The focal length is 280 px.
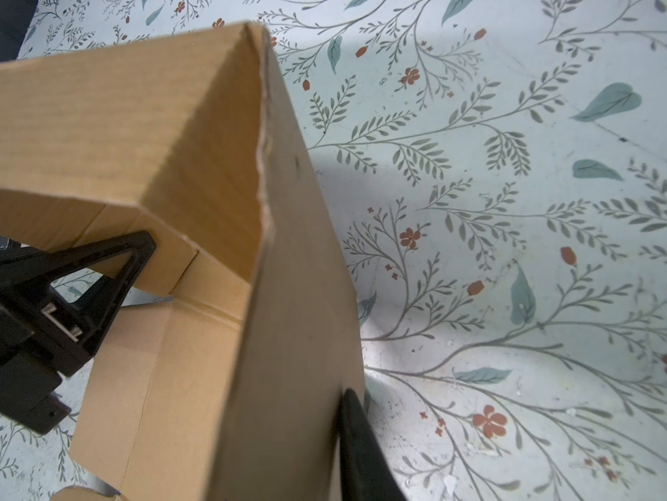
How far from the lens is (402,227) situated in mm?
192

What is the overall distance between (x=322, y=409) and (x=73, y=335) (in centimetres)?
17.0

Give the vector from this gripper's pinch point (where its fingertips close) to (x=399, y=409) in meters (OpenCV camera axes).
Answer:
(0.045, 0.042, 0.080)

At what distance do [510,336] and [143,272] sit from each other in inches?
9.93

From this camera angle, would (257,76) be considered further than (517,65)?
No

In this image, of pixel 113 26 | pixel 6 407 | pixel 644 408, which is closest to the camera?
pixel 6 407

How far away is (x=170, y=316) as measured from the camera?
0.232m

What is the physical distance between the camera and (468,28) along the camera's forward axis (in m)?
0.199

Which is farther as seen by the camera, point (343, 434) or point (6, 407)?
point (6, 407)

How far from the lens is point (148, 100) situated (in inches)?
2.23

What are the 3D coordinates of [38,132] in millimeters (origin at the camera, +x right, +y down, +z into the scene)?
(-71, -27, 64)

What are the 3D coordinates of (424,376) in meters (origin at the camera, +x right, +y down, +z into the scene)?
(0.054, 0.071, 0.174)

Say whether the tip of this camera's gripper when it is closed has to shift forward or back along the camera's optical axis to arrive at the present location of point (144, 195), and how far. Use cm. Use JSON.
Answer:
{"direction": "back", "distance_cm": 5.0}

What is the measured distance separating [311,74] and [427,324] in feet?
0.677

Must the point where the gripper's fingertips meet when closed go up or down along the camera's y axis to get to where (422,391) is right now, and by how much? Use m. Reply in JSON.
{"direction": "down", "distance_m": 0.031}

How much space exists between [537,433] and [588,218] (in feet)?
0.367

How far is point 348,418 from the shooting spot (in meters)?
0.079

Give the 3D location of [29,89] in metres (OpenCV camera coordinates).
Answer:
(-0.088, -0.044, 0.077)

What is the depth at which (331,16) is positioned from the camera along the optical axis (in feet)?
0.780

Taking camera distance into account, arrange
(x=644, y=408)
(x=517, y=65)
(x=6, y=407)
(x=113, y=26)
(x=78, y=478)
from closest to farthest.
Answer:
1. (x=6, y=407)
2. (x=644, y=408)
3. (x=517, y=65)
4. (x=78, y=478)
5. (x=113, y=26)

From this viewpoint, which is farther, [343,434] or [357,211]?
[357,211]

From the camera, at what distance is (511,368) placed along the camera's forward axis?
0.530ft

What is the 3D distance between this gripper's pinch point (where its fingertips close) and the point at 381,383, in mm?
97

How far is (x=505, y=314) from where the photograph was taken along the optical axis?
166 mm

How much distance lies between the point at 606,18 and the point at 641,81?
44mm

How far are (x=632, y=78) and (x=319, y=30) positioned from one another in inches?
8.49

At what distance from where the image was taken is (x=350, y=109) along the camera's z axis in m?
0.218
